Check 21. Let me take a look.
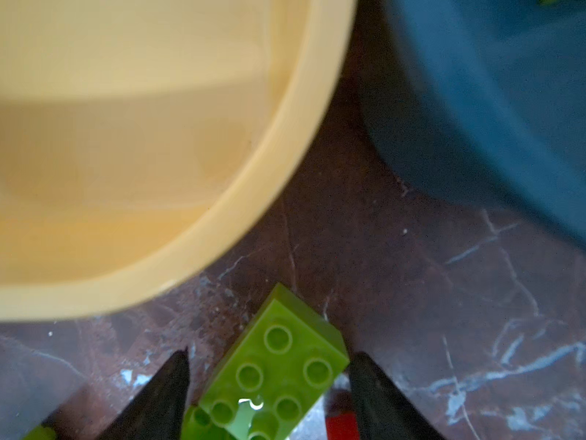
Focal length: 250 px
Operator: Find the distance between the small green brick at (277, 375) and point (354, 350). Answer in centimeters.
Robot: The distance separating the small green brick at (277, 375) and point (354, 350) is roughly 3.7 centimetres.
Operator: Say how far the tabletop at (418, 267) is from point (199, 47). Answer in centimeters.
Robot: Measured in 3D, the distance from the tabletop at (418, 267) to point (199, 47) is 11.6 centimetres.
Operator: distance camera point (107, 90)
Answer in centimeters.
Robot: From the lens, point (107, 90) is about 9.3 centimetres away.
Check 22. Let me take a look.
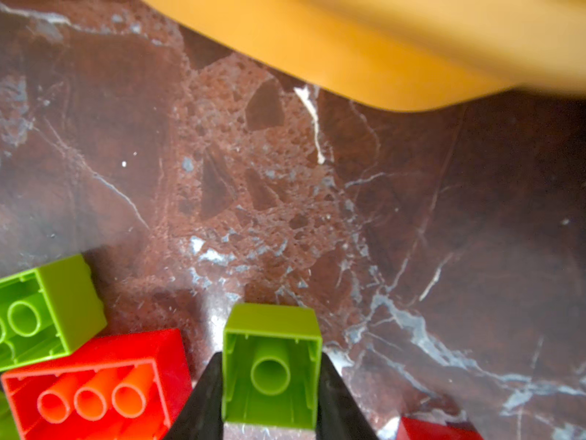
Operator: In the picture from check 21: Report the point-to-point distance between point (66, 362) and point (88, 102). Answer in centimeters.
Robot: Point (66, 362) and point (88, 102) are 11.3 centimetres apart.
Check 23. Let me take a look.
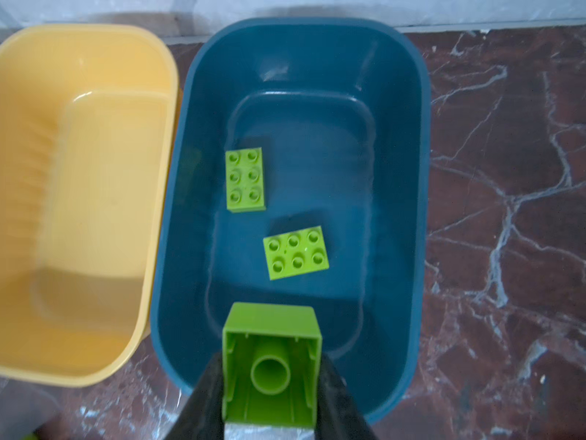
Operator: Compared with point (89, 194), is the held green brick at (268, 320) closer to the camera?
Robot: Yes.
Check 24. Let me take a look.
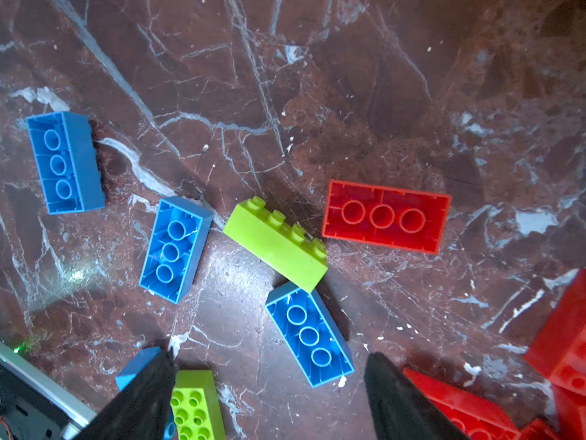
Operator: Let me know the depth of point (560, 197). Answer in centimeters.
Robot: The image puts point (560, 197) at a depth of 16.1 centimetres.
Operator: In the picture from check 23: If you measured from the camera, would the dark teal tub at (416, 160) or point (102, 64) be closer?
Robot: From the camera's viewpoint, the closer of the dark teal tub at (416, 160) and point (102, 64) is the dark teal tub at (416, 160).
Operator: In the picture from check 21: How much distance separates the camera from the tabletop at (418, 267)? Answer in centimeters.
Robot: Measured from the camera, the tabletop at (418, 267) is 10.2 centimetres away.
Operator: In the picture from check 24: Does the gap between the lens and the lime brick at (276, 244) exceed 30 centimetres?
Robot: No.
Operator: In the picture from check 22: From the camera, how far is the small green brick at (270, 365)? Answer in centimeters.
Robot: The range from the camera to the small green brick at (270, 365) is 9.0 centimetres.
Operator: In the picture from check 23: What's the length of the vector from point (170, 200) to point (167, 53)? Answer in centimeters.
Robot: Measured in 3D, the distance from point (170, 200) to point (167, 53) is 10.4 centimetres.
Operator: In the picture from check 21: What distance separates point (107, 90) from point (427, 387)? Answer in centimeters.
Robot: Straight-line distance, point (107, 90) to point (427, 387): 17.0 centimetres.
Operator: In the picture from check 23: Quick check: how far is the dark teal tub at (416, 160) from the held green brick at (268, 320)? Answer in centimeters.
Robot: From the dark teal tub at (416, 160) to the held green brick at (268, 320) it is 13.4 centimetres.
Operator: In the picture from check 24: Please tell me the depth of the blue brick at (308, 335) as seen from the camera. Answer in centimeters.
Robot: The camera is separated from the blue brick at (308, 335) by 17.0 centimetres.
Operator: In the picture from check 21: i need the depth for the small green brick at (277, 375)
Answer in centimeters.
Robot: Seen from the camera, the small green brick at (277, 375) lies at a depth of 8.3 centimetres.
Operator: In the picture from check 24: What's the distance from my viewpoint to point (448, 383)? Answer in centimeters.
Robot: Point (448, 383) is at a depth of 18.8 centimetres.
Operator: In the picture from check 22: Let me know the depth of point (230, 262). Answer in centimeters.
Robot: Point (230, 262) sits 10.0 centimetres from the camera.
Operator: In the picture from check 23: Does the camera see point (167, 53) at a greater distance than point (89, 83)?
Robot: No.
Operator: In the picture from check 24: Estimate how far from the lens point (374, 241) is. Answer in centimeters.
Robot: The z-distance from the camera to point (374, 241) is 15.1 centimetres.
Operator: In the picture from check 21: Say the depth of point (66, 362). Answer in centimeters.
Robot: In camera coordinates, point (66, 362) has a depth of 10.7 centimetres.
